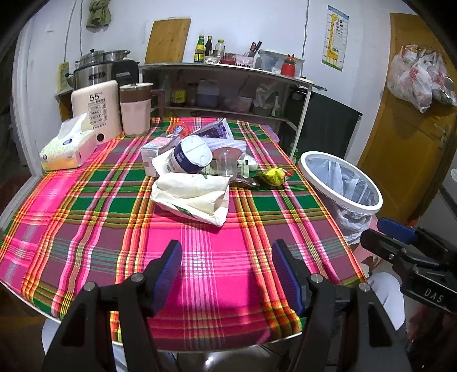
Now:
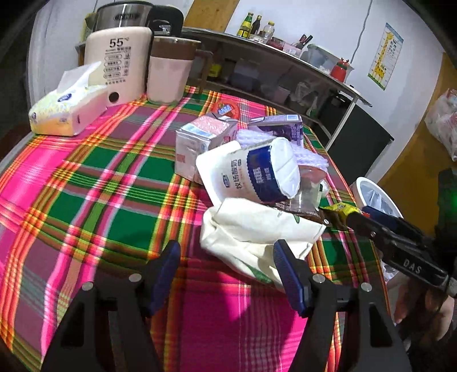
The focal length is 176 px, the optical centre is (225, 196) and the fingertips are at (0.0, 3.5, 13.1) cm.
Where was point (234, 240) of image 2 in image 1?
[173, 197]
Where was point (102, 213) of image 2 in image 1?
[105, 201]
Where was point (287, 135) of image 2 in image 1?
[216, 134]
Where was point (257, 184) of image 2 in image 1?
[180, 163]
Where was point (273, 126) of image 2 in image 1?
[205, 131]
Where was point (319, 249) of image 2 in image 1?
[248, 201]
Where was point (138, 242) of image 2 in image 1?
[125, 210]
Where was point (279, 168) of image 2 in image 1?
[189, 150]
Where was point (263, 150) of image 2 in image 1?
[179, 144]
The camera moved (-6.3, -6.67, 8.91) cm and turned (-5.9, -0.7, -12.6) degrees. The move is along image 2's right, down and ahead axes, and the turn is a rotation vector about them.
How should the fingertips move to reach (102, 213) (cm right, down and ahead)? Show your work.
In image 1: (105, 201)
Lens distortion: too large to triangulate
Depth by eye ≈ 12.3 cm
Right of the camera ≈ -10.5 cm
Down from the camera ≈ 1.4 cm
Offset = (right, down, depth) − fingertips = (-10.5, 1.4, 12.3) − (0.0, 3.5, 13.1) = (-10.5, -2.1, -0.8) cm
Between the fingers? no
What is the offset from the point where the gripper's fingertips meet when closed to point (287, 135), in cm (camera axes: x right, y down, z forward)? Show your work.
In image 1: (216, 134)
Lens distortion: too large to triangulate
Depth by eye ≈ 20.3 cm
Right of the camera ≈ 7.8 cm
Down from the camera ≈ -7.7 cm
Offset = (right, down, depth) − fingertips = (7.8, -7.7, 20.3) − (0.0, 3.5, 13.1) = (7.8, -11.2, 7.2) cm
Between the fingers? no
